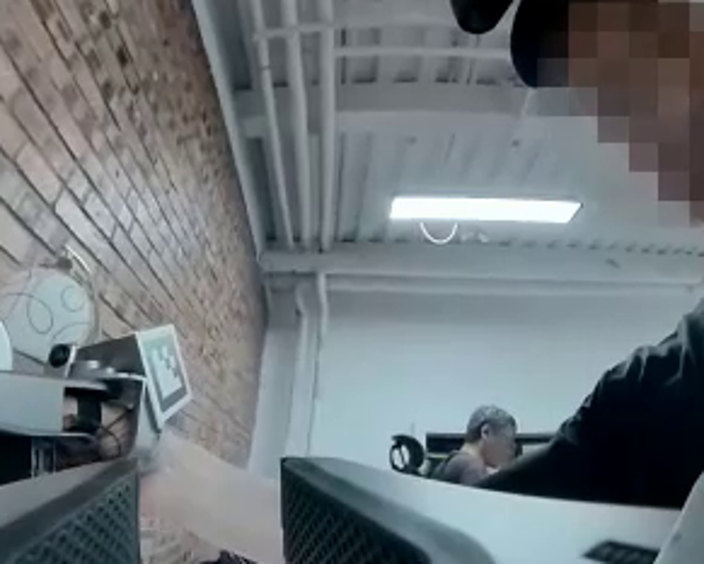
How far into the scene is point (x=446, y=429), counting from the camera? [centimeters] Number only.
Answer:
327.6
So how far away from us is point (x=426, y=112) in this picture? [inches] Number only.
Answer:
82.3
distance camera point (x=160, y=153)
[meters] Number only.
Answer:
0.903
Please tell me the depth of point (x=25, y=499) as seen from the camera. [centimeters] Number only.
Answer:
5.5
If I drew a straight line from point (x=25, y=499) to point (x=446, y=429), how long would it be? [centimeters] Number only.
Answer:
357.2
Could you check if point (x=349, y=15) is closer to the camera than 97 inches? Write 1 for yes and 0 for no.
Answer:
1
